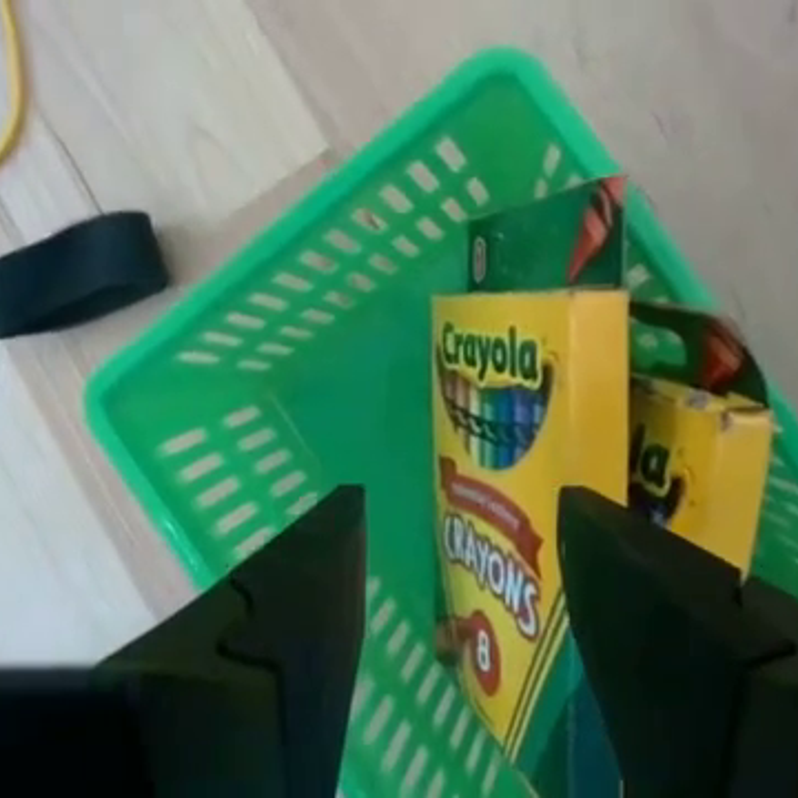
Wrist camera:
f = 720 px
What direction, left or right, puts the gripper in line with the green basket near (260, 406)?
Left.
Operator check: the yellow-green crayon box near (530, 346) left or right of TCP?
Right.
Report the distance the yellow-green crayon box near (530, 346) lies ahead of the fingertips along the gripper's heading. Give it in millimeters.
About 27 mm.
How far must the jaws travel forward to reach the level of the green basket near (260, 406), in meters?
About 0.083 m.
